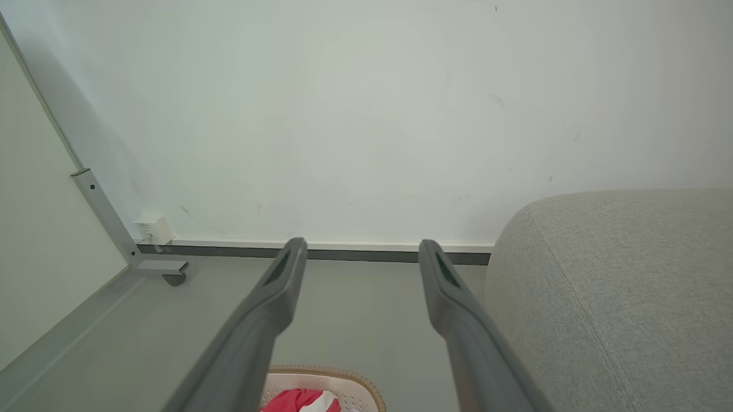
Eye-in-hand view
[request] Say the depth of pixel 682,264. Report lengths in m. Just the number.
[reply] 0.248
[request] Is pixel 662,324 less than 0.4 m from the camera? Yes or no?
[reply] Yes
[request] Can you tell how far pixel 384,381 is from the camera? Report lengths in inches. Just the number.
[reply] 20.9
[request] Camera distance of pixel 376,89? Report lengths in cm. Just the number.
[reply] 62.9
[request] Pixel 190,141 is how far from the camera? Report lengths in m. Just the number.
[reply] 0.777
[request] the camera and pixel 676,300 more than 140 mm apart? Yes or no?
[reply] Yes
